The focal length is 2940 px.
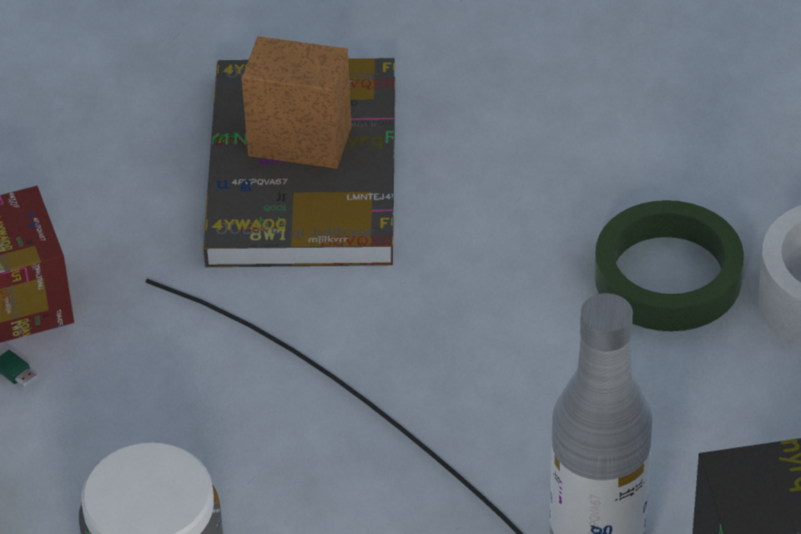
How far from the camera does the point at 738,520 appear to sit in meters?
1.624

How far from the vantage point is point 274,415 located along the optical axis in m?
1.949

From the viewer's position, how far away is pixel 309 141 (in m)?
2.064

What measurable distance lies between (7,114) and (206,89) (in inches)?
5.77

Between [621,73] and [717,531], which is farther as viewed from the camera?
[621,73]

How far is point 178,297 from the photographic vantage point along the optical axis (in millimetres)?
2025

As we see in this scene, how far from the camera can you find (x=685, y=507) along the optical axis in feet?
6.194

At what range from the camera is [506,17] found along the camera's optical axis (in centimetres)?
221.3

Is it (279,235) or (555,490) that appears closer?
(555,490)

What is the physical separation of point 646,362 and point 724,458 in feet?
1.057

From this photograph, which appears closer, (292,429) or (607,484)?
(607,484)

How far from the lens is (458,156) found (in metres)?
2.113

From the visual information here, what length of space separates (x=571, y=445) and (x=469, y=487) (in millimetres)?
169

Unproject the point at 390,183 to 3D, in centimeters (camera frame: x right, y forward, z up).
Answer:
(-0.7, 206.7, 5.8)

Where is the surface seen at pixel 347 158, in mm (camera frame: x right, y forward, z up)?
(-38, 2086, 77)

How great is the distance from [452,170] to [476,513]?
31.3cm

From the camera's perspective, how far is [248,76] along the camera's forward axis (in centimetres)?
203.4
